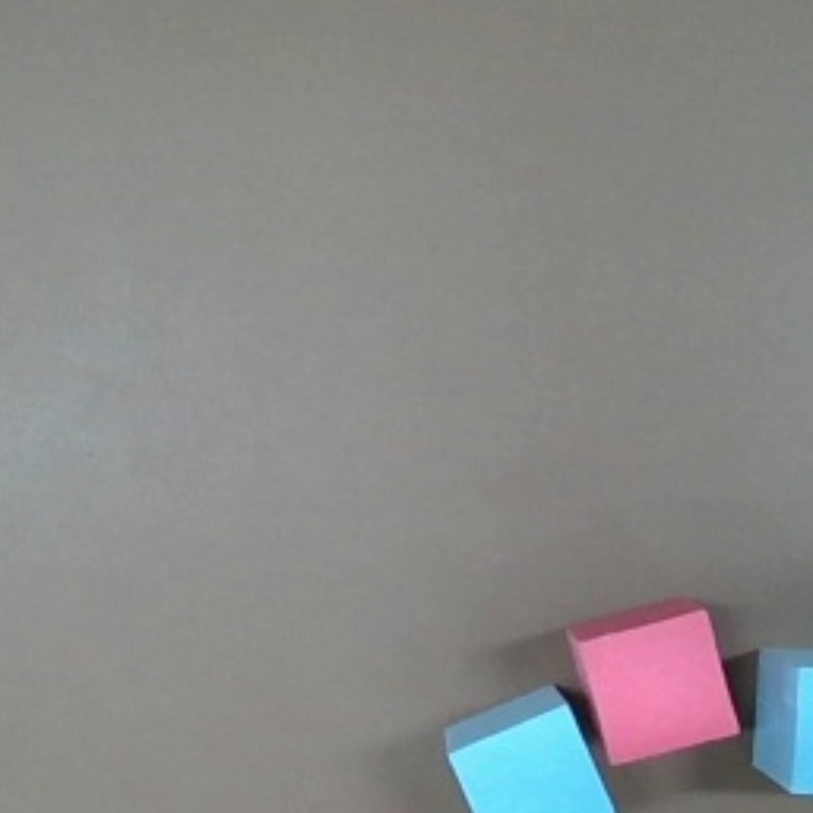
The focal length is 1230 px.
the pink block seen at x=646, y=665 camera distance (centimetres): 56
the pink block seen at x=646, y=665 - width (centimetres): 6
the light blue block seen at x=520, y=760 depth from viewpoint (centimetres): 57
